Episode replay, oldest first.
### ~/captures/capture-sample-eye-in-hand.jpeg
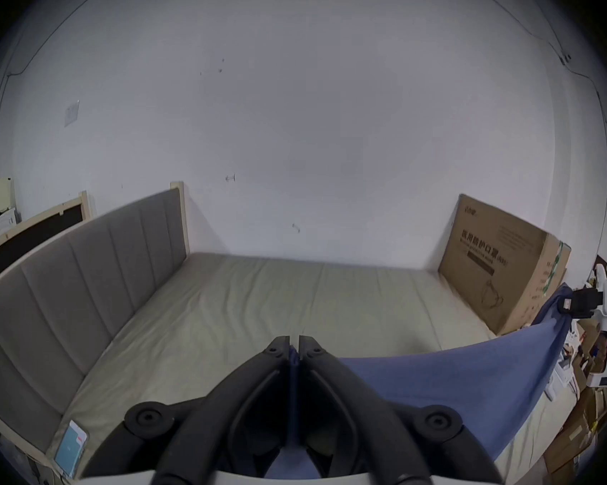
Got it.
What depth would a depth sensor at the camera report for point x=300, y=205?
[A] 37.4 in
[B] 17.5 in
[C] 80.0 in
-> A
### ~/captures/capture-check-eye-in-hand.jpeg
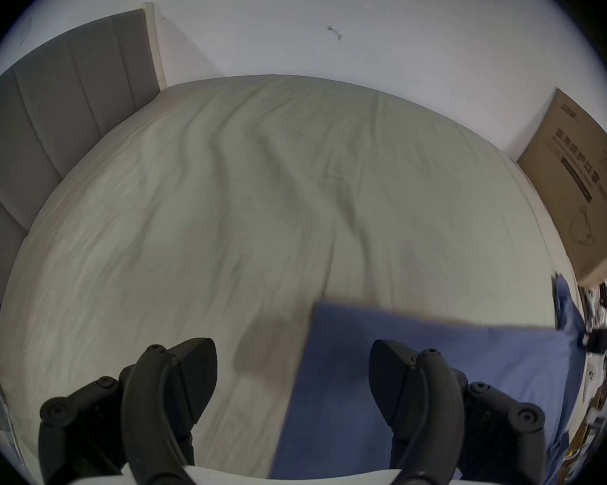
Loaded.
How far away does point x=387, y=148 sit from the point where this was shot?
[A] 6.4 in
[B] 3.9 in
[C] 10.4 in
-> C
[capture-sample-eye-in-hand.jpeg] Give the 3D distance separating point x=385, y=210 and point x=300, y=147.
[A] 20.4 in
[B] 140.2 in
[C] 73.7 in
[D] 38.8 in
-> A
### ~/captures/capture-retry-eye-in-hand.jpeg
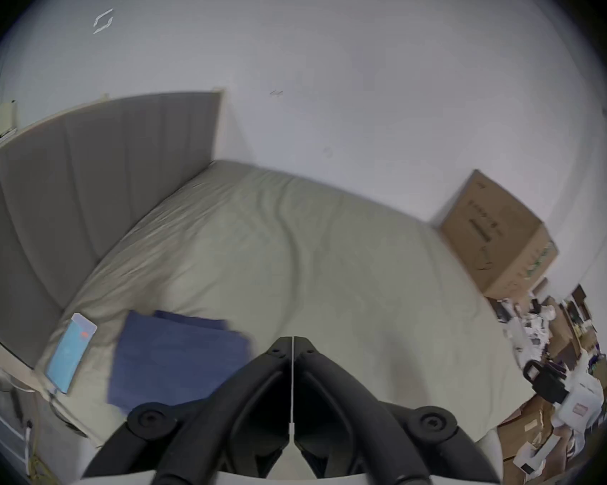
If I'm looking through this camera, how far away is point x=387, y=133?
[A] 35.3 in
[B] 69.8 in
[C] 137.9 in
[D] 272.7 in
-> A
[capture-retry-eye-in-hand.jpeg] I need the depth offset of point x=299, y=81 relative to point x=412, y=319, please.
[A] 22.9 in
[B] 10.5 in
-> B
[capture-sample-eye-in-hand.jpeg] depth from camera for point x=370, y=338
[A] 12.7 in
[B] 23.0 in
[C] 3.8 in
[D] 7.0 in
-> B
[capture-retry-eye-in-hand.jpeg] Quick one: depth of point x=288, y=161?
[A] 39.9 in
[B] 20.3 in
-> A
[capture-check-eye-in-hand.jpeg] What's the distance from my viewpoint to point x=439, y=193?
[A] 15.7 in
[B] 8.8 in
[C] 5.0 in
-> B
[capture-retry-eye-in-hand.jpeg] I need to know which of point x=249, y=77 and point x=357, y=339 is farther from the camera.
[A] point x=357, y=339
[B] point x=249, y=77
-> B
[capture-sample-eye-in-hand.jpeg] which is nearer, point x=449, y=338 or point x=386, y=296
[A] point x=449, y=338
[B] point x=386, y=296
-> A
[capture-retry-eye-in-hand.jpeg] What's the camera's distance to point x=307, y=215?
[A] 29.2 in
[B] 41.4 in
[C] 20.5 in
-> A
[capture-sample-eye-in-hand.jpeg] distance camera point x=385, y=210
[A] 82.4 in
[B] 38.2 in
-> B
